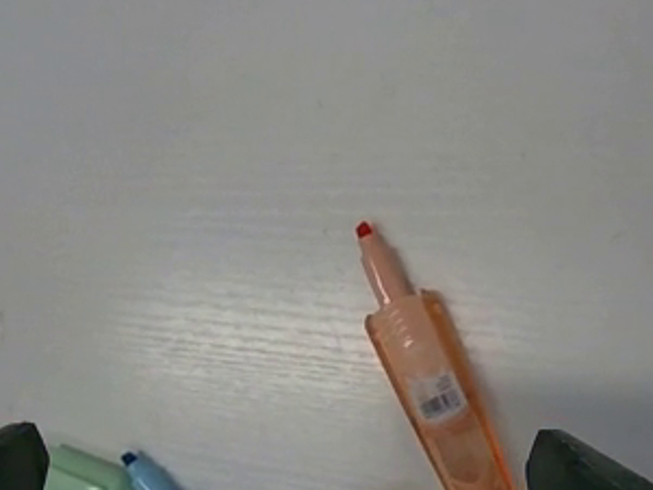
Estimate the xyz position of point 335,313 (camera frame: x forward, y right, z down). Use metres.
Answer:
(0.311, 0.003, 0.025)

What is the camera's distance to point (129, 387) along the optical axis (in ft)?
1.09

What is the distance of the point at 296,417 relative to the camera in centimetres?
31.1

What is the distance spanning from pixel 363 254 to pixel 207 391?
0.08 meters

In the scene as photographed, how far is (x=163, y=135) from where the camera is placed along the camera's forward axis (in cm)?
34.0

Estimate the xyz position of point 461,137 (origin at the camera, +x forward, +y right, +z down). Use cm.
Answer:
(30.6, 4.7, -3.7)

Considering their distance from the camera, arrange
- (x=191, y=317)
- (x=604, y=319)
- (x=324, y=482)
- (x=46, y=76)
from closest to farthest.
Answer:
(x=604, y=319) < (x=324, y=482) < (x=191, y=317) < (x=46, y=76)

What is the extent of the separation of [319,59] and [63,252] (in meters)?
0.13

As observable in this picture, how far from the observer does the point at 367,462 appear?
302mm

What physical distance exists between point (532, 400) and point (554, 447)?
0.525ft

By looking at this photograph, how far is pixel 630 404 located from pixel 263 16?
0.19m

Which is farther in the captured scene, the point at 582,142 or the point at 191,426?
the point at 191,426

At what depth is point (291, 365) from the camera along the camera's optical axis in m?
0.31

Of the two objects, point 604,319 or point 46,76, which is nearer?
point 604,319

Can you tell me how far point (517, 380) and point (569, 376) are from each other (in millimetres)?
17

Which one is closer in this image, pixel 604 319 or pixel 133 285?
pixel 604 319

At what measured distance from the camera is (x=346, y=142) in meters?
0.32

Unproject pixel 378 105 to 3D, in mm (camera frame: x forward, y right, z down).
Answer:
(316, 19, -50)

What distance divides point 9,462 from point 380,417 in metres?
0.18

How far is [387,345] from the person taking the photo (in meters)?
0.29

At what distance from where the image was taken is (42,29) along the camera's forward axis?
362 mm

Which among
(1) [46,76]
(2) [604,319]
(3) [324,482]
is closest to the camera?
(2) [604,319]

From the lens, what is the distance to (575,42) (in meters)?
0.30
